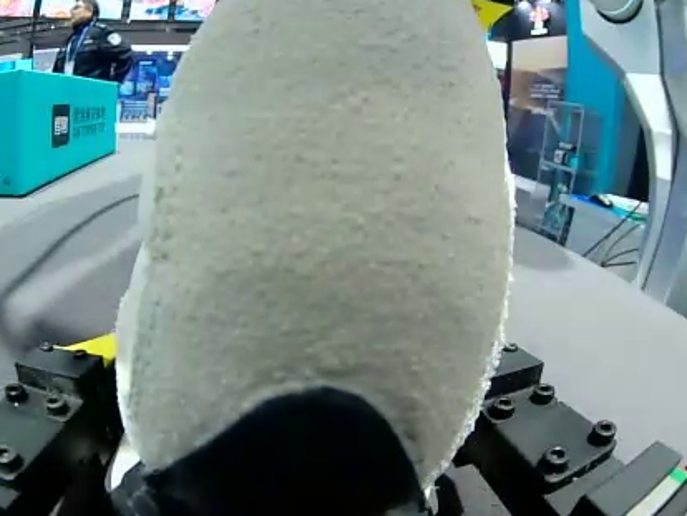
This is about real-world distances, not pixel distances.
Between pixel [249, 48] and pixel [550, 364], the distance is 19.5 cm.
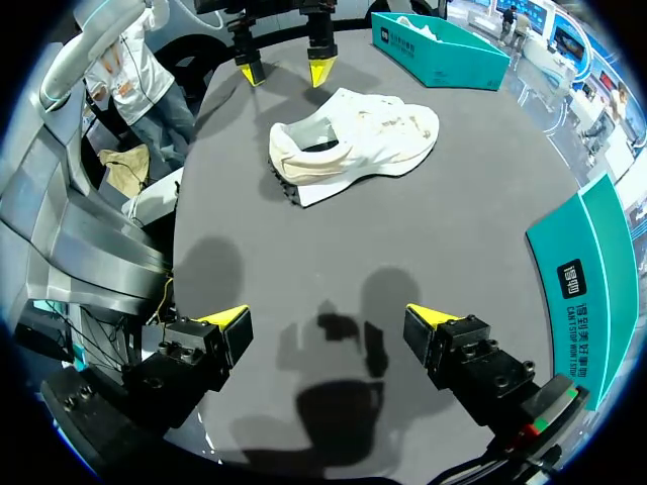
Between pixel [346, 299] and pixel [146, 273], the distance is 62.7 cm.
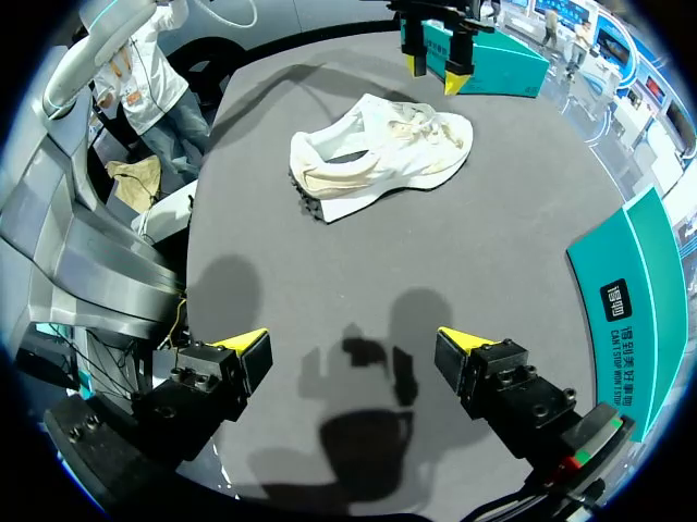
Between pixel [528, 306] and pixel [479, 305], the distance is 7.9 cm.
